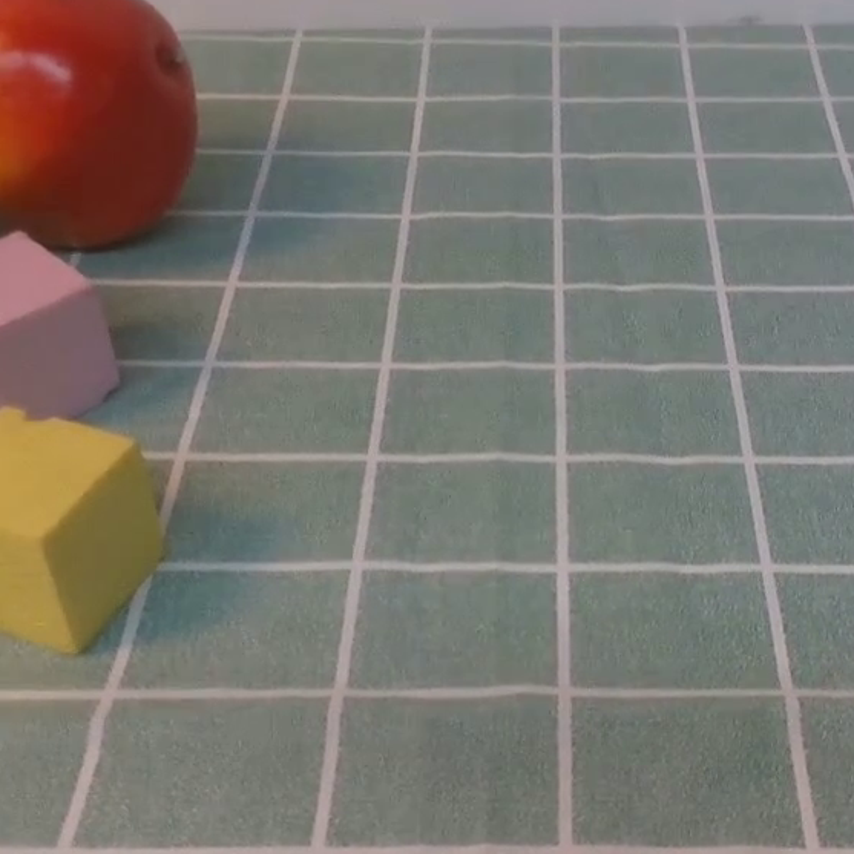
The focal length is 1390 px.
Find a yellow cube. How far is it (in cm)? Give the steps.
Pixel: (29, 514)
Opposite edges: (3, 632), (64, 419)
Span in pixels = √((64 - 3)² + (632 - 419)²) = 222 px
Real span ≈ 4.9 cm
Depth = focal length × real span / span in pixels = 1390 × 4.9 / 222 = 30.7 cm
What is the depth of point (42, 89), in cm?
37.5
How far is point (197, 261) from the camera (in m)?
0.427
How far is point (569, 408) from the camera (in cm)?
37.3
